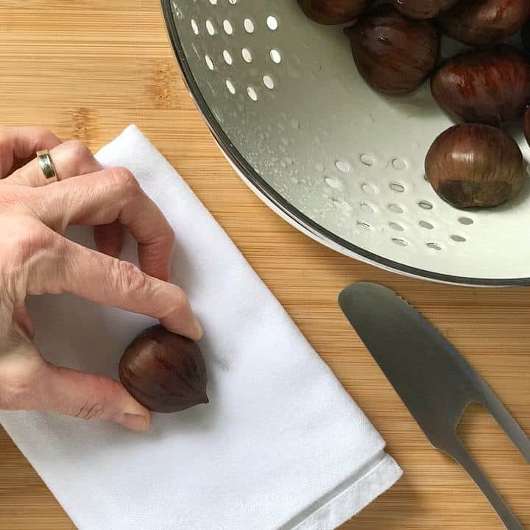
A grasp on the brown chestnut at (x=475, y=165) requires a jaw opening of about 36 millimetres.
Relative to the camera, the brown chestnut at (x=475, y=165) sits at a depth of 397 millimetres.
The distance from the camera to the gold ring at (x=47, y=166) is 424 millimetres.
